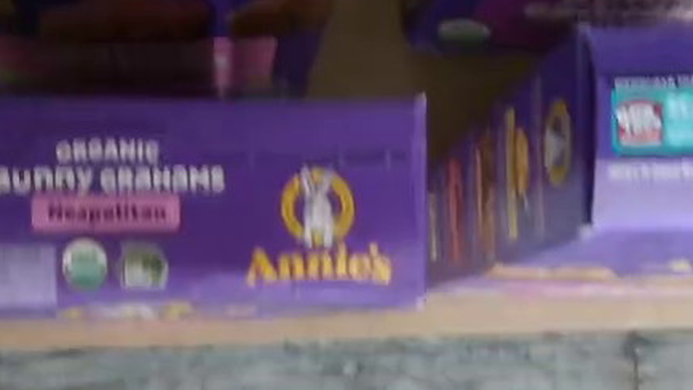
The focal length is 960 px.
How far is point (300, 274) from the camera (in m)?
0.20
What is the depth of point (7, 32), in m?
0.32
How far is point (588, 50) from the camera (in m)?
0.21
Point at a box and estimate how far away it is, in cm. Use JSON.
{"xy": [10, 206], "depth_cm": 20.6}
